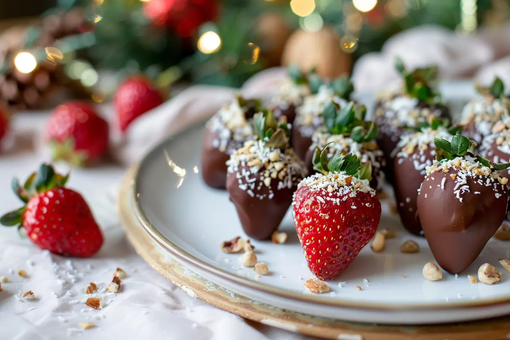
Q: will need to grip the dark chocolate coating at column 458, row 219, how wide is it
Tell me briefly.
A: 3.6 centimeters, roughly.
Q: Judging by the image, how wide do you think the fresh red strawberry at column 335, row 214 is? Tell me briefly.
A: That'd be about 3.2 centimeters.
Q: How long is the fresh red strawberry at column 335, row 214 in reality? Tell me briefly.
A: It measures roughly 4.6 centimeters.
Q: The fresh red strawberry at column 335, row 214 to the strawberry green calyx at column 341, row 164, how far? Tell me briefly.
A: About 2.1 centimeters.
Q: Tell me the distance from the viewpoint to the dark chocolate coating at column 458, row 219. Tell me briefly.
A: It's 28.9 centimeters away.
